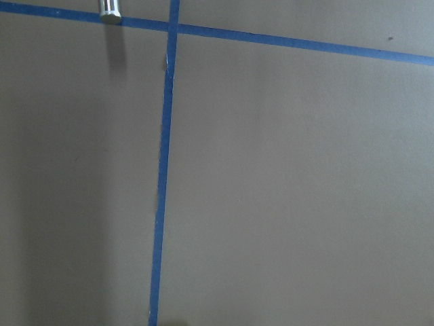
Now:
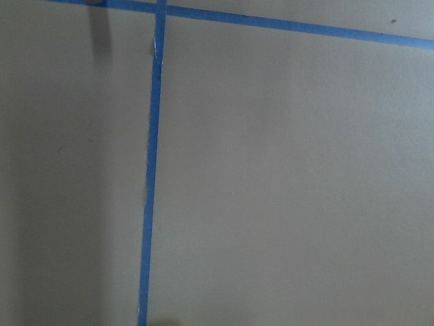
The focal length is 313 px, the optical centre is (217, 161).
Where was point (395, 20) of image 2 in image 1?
[392, 38]
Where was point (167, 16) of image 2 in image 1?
[178, 34]
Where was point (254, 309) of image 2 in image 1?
[259, 311]
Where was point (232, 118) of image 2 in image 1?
[239, 129]
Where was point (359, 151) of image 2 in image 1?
[358, 161]
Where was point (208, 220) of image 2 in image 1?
[216, 226]
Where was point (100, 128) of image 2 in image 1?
[114, 139]
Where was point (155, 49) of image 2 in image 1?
[167, 64]
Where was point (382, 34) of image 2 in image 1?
[379, 50]
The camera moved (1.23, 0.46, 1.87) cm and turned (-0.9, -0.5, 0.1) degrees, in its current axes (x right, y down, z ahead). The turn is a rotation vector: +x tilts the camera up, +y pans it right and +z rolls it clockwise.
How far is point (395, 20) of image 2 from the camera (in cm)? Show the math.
Match in image 1: (392, 38)
Lens distortion: small
With the camera's turn undone = (392, 38) rotated by (0.9, 0.5, -0.1) degrees = (397, 31)
Disparity in y = 31 - 20 = 11 px
Pixels from centre = 31 - 161 = -130 px
Depth = (focal length · move down - pixels from centre · move ahead) / disparity = (313 · 0.46 - (-130) · 1.87) / 11 = (143.98 - (-243.1)) / 11 = 387.08 / 11 = 35.2 cm
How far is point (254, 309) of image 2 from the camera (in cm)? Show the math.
Match in image 1: (259, 311)
Lens distortion: small
With the camera's turn undone = (259, 311) rotated by (0.9, 0.5, -0.1) degrees = (262, 305)
Disparity in x = 262 - 254 = 8 px, too small to triangulate
Depth by eye ≈ 36.5 cm
